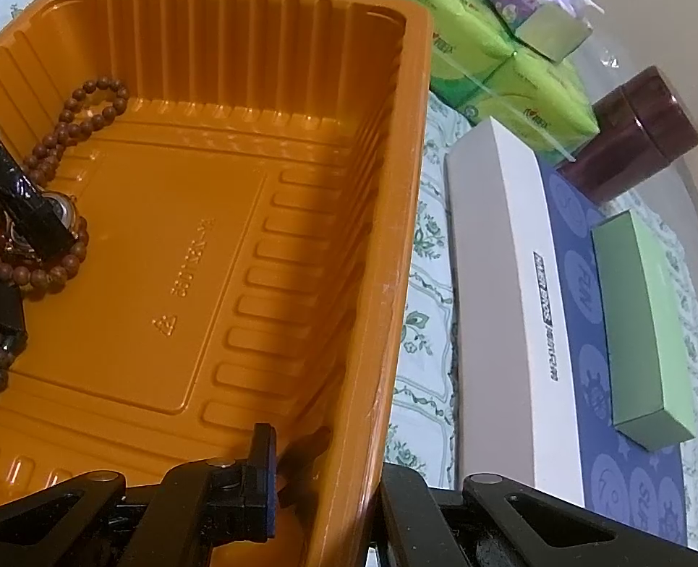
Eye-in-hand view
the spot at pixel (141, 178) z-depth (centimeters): 22.9
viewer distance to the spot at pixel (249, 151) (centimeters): 24.4
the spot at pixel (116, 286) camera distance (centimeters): 19.5
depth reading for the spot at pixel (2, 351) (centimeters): 15.6
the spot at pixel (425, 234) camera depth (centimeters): 37.6
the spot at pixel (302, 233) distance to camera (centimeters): 21.8
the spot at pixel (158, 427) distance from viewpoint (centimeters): 16.6
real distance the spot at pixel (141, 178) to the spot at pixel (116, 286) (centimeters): 6.0
